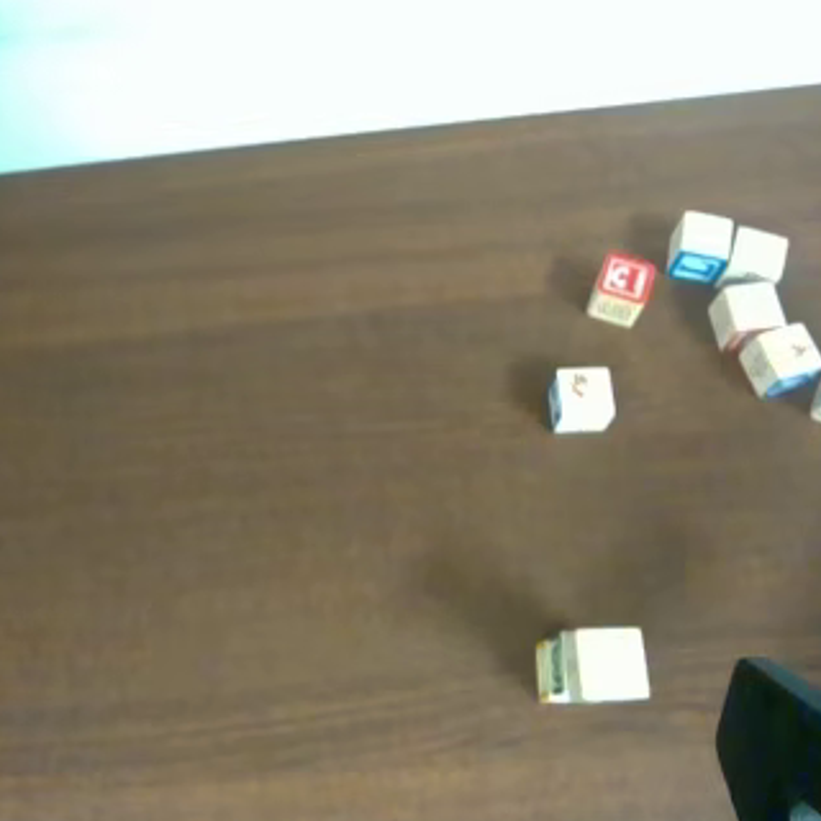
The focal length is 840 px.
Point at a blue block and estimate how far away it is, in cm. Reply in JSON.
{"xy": [694, 268], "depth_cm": 53.4}
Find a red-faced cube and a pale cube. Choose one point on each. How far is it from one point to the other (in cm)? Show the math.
Red-faced cube: pixel (627, 280), depth ≈ 51.7 cm
Pale cube: pixel (781, 357), depth ≈ 49.1 cm
Offset across the image ≈ 9.6 cm
Depth offset = 51.7 − 49.1 = 2.6 cm
Distance = √(offset across the image² + depth offset²) = √(9.6² + 2.6²) = 9.9 cm
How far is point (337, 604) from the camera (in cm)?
48.5
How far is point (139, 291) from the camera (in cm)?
57.4
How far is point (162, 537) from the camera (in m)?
0.51
